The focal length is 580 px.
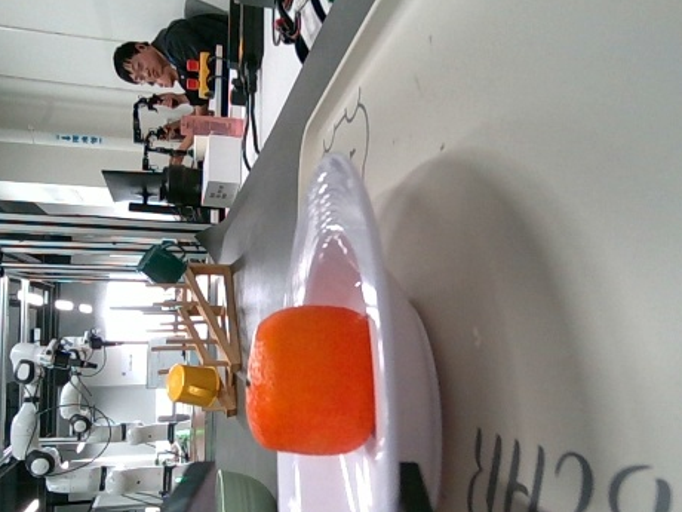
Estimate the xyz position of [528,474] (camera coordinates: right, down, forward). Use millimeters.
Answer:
(50, 58, 149)

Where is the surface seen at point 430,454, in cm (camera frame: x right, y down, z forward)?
(2.9, 6.3, 17.9)

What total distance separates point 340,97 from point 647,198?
26.6 centimetres

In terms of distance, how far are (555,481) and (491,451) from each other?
3.0cm

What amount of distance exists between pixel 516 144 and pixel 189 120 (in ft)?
3.36

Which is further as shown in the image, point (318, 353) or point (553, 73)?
point (318, 353)

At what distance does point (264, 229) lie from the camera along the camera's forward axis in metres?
0.68

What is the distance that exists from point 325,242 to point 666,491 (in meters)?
0.18

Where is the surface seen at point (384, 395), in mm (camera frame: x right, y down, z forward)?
(11, 36, 145)

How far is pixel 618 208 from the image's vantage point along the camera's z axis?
0.13 meters

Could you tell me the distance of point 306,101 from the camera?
1.615ft

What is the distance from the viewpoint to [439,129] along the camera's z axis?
0.723 ft

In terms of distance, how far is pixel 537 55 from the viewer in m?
0.16

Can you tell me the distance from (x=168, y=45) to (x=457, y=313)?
10.893ft

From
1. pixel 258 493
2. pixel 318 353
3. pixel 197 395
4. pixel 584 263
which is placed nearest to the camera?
pixel 584 263

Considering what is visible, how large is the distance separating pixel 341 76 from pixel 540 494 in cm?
26.2

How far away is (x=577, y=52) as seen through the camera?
0.14m

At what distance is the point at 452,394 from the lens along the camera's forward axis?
0.639 feet

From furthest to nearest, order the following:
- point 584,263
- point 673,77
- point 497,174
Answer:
point 497,174, point 584,263, point 673,77

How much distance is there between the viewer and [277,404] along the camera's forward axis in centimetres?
22.7

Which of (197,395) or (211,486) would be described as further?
(197,395)

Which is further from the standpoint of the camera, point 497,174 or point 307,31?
point 307,31

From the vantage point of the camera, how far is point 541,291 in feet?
0.49
